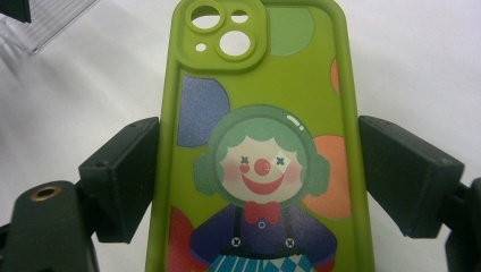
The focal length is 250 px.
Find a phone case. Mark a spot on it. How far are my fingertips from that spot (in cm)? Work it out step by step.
Where the fingertips would meet: pixel (259, 150), depth: about 11.2 cm
Phone case: pixel (259, 204), depth: about 8.1 cm
Forward = object depth - fingertip depth = 8.1 - 11.2 = -3.1 cm
Right of the fingertips: about -0.3 cm
Down from the fingertips: about 1.6 cm
Distance = sqrt(forward^2 + right^2 + down^2) = sqrt((-3.1)^2 + (-0.3)^2 + 1.6^2) = 3.5 cm
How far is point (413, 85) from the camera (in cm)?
15.5
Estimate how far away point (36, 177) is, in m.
0.192
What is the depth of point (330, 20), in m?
0.097
